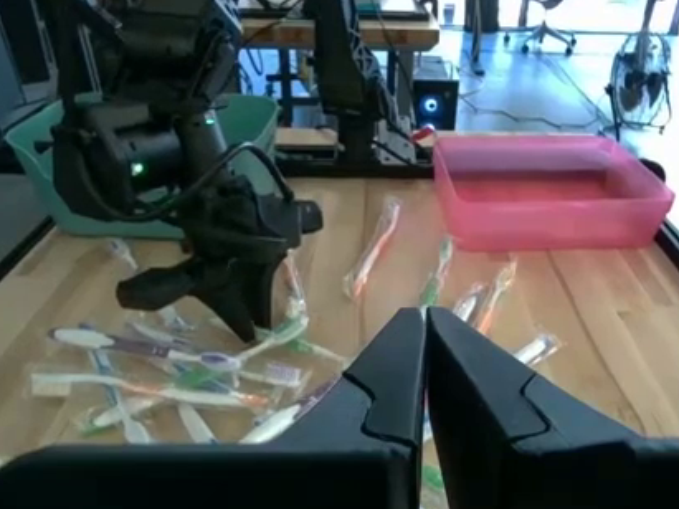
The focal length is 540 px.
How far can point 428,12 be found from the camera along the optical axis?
1.71m

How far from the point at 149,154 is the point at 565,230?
0.44m

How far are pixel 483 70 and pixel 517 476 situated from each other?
14.381 feet

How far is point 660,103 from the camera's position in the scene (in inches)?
122.51

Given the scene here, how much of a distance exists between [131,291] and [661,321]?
47.1cm

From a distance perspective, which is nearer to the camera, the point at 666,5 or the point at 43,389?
the point at 43,389

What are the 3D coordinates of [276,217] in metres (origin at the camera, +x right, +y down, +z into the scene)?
(-0.047, -0.029, 0.414)

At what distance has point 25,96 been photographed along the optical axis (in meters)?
3.52

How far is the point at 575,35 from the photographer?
4295 millimetres

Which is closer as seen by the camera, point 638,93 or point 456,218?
point 456,218

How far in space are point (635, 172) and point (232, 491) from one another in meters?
0.72

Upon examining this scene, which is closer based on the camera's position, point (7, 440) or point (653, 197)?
point (7, 440)

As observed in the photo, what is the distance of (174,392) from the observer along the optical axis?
42.7 centimetres

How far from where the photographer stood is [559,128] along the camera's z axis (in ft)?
9.92

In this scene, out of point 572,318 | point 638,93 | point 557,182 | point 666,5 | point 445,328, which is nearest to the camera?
point 445,328

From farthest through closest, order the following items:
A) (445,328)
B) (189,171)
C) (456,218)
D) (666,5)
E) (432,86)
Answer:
(666,5), (432,86), (456,218), (189,171), (445,328)

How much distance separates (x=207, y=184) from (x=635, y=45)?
11.294ft

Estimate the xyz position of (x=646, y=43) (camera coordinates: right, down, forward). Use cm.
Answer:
(183.4, -125.8, 301.5)

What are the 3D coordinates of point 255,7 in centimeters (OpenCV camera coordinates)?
(-26.8, -79.7, 173.7)

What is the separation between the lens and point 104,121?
1.156ft

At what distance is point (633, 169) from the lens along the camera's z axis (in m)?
0.64

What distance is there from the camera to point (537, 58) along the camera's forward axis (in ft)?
14.26

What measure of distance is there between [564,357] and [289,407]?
0.24m
